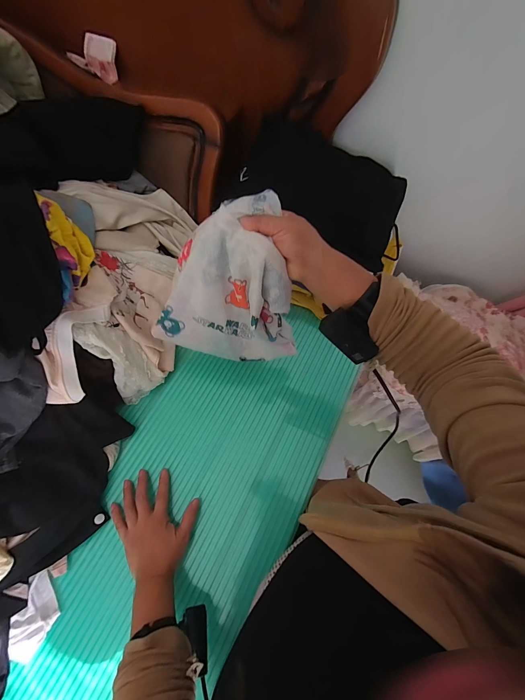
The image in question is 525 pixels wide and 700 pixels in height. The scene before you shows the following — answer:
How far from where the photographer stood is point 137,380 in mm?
539

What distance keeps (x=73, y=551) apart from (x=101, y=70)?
1012mm

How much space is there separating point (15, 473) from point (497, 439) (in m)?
0.593

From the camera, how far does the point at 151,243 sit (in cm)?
62.4

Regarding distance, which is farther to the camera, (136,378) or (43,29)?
(43,29)

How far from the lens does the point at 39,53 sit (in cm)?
63.3

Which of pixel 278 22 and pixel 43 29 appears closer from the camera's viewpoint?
pixel 278 22

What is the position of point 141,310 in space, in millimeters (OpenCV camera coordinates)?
(-233, -75, 565)

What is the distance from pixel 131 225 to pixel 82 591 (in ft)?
2.142

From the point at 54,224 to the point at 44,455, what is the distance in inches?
14.07

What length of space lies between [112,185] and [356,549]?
0.801m

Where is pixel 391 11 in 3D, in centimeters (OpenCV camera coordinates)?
(19.1, -50.1, 43.5)

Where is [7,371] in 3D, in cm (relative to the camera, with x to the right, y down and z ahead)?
(-35.9, 3.0, 41.4)

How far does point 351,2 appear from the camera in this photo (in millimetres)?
449

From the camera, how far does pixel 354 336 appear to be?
13.58 inches

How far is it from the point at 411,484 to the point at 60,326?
95.4cm

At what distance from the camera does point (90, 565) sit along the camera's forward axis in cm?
46.4

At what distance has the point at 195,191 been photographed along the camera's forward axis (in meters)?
0.684

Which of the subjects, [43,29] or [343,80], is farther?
[43,29]

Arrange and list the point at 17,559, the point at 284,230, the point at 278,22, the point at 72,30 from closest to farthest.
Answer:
the point at 284,230
the point at 17,559
the point at 278,22
the point at 72,30

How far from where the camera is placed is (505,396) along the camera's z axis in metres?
0.267

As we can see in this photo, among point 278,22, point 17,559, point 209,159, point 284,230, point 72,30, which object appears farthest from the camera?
point 72,30

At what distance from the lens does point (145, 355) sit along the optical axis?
55.0 cm
